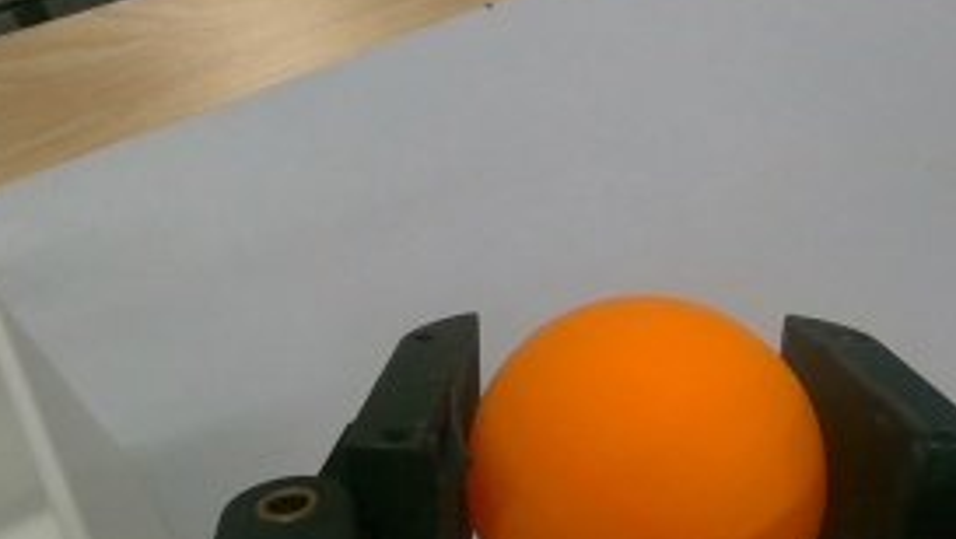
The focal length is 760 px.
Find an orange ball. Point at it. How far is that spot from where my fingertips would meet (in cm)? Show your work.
Where the fingertips would meet: at (621, 381), depth ≈ 11.2 cm
Orange ball: at (649, 481), depth ≈ 7.9 cm
Ahead = object depth - fingertip depth = 7.9 - 11.2 = -3.3 cm
Right of the fingertips ≈ 0.0 cm
Down from the fingertips ≈ 1.0 cm
Straight-line distance = √(ahead² + right² + down²) = √((-3.3)² + 0.0² + 1.0²) = 3.4 cm
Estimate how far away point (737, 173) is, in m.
0.290
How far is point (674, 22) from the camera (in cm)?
32.9
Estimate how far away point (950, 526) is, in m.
0.075
